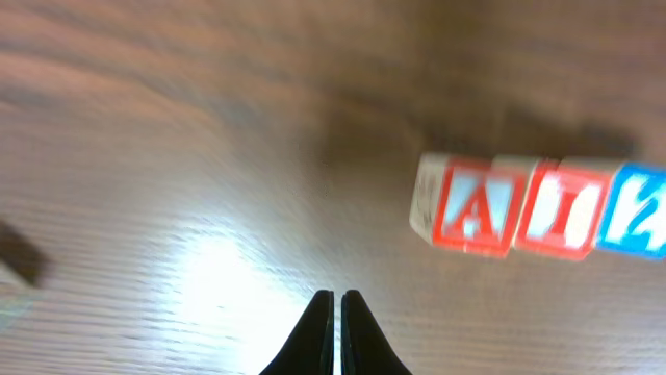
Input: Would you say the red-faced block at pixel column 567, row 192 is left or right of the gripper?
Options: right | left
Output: right
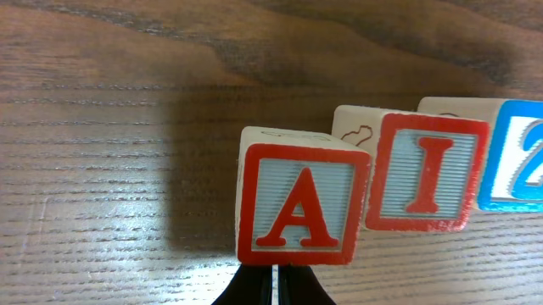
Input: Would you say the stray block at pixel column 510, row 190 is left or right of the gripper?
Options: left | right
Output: right
